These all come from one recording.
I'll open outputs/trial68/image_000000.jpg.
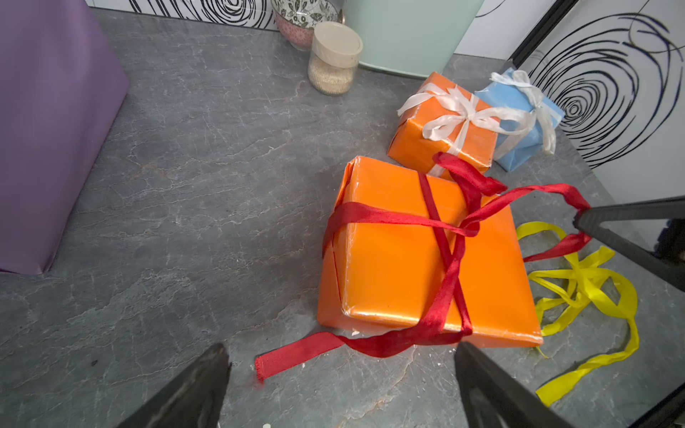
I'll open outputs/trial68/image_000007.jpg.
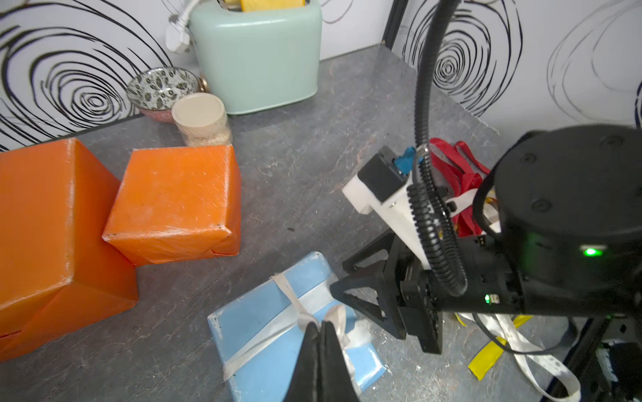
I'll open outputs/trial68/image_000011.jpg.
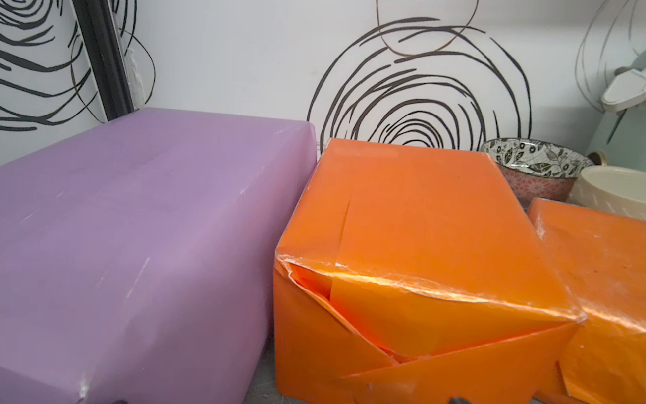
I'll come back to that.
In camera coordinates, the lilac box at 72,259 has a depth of 12.1 centimetres.
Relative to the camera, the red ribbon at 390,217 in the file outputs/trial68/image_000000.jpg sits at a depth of 20.2 centimetres.
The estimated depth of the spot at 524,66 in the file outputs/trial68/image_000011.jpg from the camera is 47.4 centimetres.
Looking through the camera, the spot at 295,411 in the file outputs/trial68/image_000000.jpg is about 22.7 centimetres away.
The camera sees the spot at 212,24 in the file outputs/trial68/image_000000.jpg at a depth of 42.5 centimetres.
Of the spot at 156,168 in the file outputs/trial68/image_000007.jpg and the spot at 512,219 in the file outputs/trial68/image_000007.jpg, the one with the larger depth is the spot at 156,168 in the file outputs/trial68/image_000007.jpg.
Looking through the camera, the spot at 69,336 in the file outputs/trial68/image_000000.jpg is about 20.9 centimetres away.
